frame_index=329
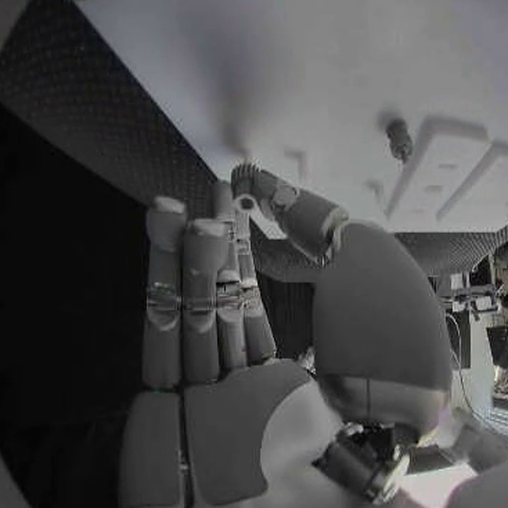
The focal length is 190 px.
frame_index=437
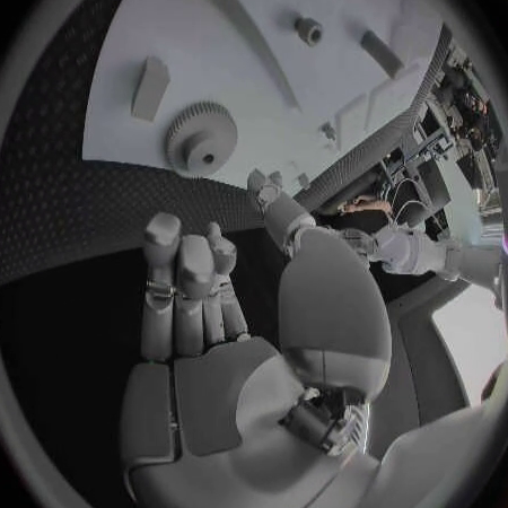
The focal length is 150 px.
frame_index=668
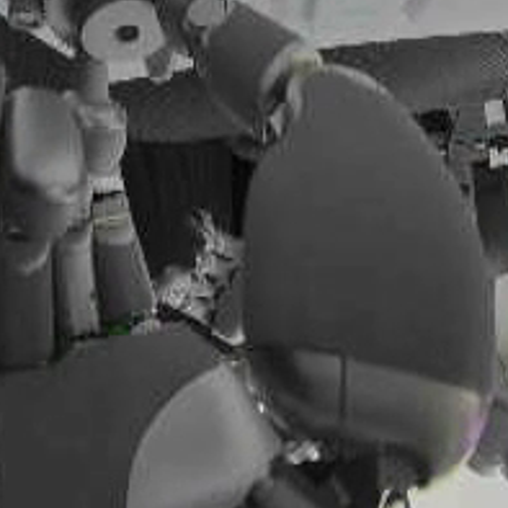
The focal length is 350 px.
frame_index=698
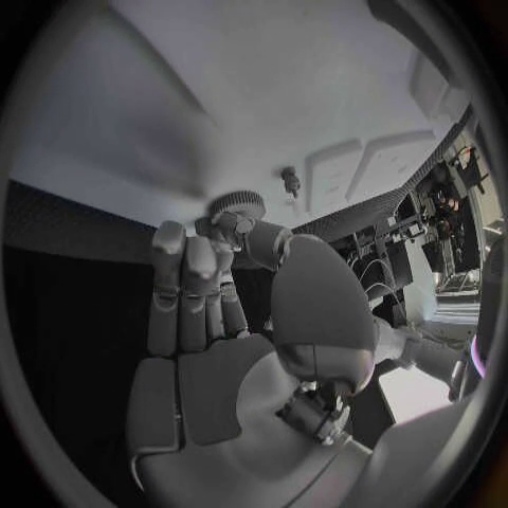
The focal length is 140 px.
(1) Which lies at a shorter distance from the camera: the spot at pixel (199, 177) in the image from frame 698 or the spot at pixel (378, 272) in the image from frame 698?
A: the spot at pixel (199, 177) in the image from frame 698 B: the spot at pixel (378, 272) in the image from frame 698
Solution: A
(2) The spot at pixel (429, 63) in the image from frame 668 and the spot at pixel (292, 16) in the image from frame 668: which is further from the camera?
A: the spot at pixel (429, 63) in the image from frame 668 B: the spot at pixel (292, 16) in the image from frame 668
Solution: A
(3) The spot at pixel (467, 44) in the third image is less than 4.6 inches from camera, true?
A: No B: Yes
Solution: A
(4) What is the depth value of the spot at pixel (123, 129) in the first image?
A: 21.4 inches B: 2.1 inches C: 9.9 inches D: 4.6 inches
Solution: D
